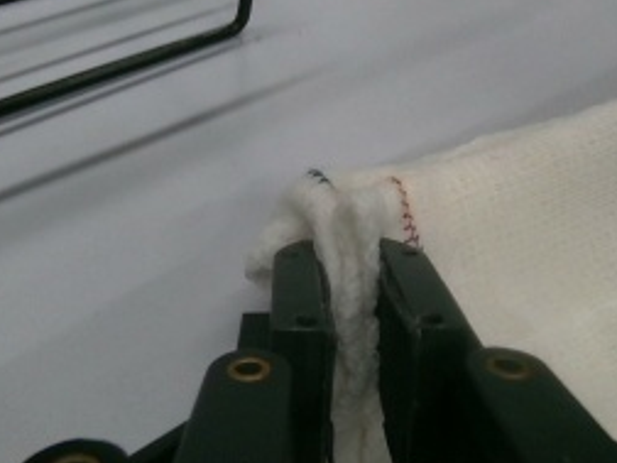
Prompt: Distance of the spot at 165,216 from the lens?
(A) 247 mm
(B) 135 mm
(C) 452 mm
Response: B

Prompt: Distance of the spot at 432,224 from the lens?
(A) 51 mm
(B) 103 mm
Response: B

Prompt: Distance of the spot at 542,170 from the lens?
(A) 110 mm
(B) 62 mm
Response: A

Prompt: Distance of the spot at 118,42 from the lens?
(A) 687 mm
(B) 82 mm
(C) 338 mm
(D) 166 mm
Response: D

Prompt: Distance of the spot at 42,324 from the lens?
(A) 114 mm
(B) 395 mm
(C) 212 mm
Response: A

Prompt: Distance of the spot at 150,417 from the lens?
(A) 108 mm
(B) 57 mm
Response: A

